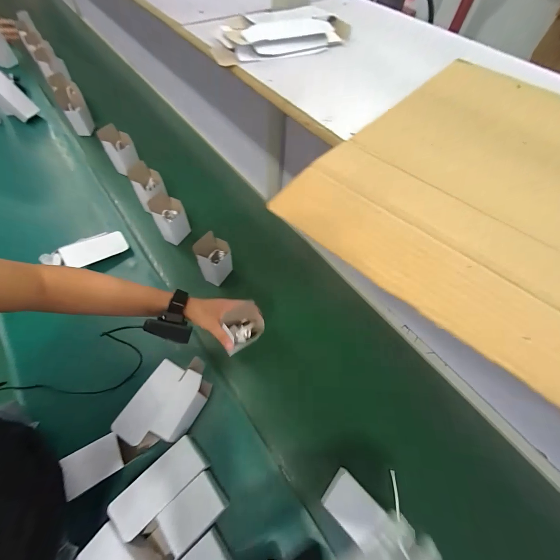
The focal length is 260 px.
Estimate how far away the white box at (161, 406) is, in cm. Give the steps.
Edge pixels: (199, 358), (131, 446)
Actual size ≈ 21.6 cm
Size in pixels = √((199 - 131)² + (446 - 358)²) = 111 px
Depth = focal length · actual size / size in pixels = 260 · 21.6 / 111 = 50.6 cm
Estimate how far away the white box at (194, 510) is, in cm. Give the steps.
Edge pixels: (218, 487), (164, 541)
Actual size ≈ 12.5 cm
Size in pixels = √((218 - 164)² + (541 - 487)²) = 76 px
Depth = focal length · actual size / size in pixels = 260 · 12.5 / 76 = 42.8 cm
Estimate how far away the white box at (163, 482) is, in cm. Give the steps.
Edge pixels: (115, 526), (196, 447)
Actual size ≈ 19.5 cm
Size in pixels = √((196 - 115)² + (526 - 447)²) = 113 px
Depth = focal length · actual size / size in pixels = 260 · 19.5 / 113 = 44.9 cm
